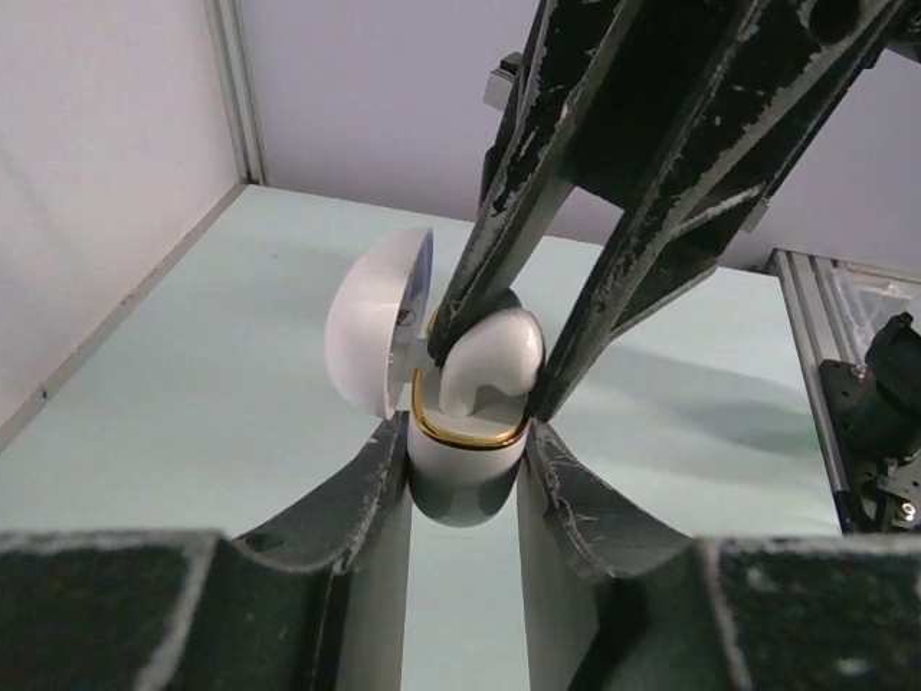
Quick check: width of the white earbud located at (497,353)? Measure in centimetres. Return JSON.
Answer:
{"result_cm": 1.2}
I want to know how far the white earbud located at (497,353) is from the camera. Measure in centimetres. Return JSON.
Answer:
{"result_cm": 10.8}
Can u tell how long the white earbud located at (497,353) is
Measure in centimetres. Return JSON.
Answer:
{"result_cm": 2.0}
